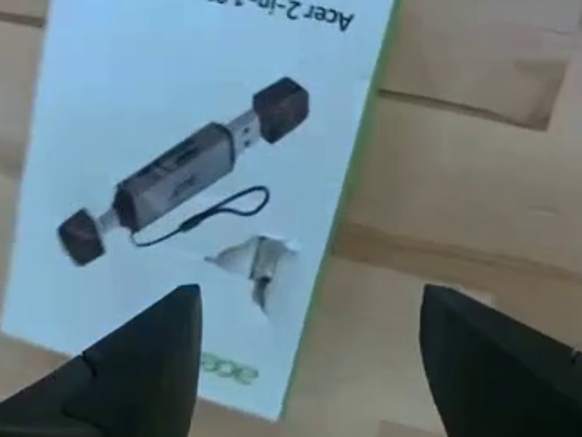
Next, the distance between the spot at pixel <491, 174> and the white card at <196, 172>. Give it in inches. Number only.
Answer: 2.9
Next, the distance between the spot at pixel <544, 329> and the spot at pixel <571, 43>. Give it in inches. Number only.
Answer: 2.8
Next, the distance between the spot at pixel <363, 179> and the spot at pixel <306, 46>. Give it in inches. Number only.
Answer: 1.5
Next, the distance between the spot at pixel <253, 258> and the spot at pixel <36, 260>. Give it in inches. Number only.
Answer: 2.4
